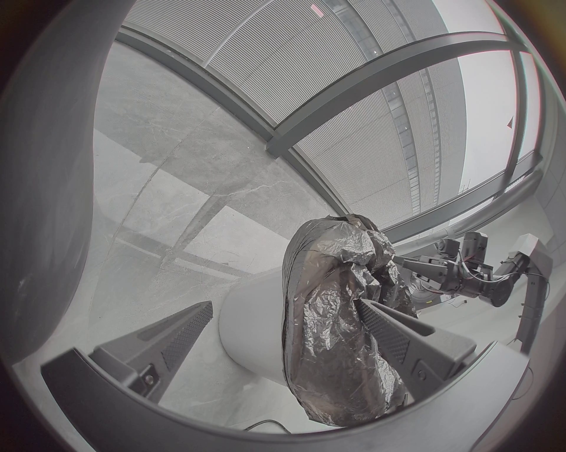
Estimate depth: the spot at (x=234, y=279).
a. 102 centimetres b. 54 centimetres c. 29 centimetres d. 15 centimetres
c. 29 centimetres
between the spot at (x=385, y=214) and the spot at (x=225, y=359) which is further from camera
a. the spot at (x=385, y=214) b. the spot at (x=225, y=359)
a. the spot at (x=385, y=214)
What depth would a depth sensor at the camera report for the spot at (x=209, y=227)?
a. 29 centimetres b. 15 centimetres
a. 29 centimetres
distance camera the spot at (x=243, y=244)
a. 69 centimetres b. 34 centimetres
b. 34 centimetres
Quick one: depth of the spot at (x=207, y=102)?
a. 44 centimetres b. 29 centimetres
a. 44 centimetres
How far does the camera sit from the spot at (x=228, y=183)?
a. 38 centimetres b. 78 centimetres
a. 38 centimetres
